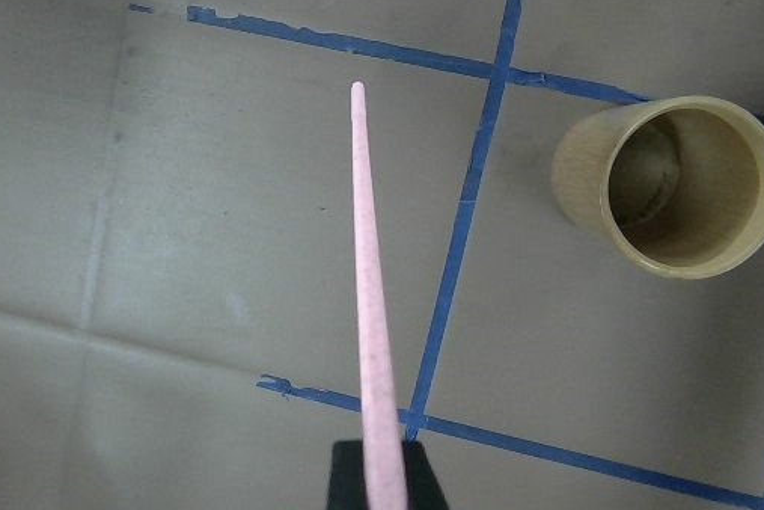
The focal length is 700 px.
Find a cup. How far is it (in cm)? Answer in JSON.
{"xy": [675, 180], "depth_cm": 42.5}
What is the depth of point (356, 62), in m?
0.46
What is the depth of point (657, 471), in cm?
46.4
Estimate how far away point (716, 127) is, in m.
0.35
